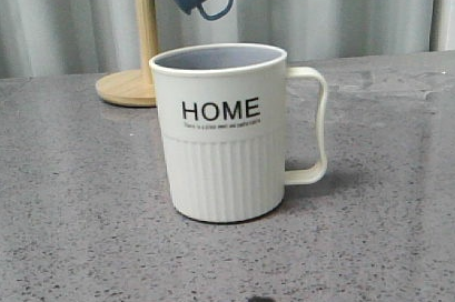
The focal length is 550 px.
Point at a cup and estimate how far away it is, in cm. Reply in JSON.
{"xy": [221, 133], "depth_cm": 31.4}
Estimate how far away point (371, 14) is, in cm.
77.2
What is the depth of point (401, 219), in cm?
33.7
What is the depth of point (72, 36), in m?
0.754
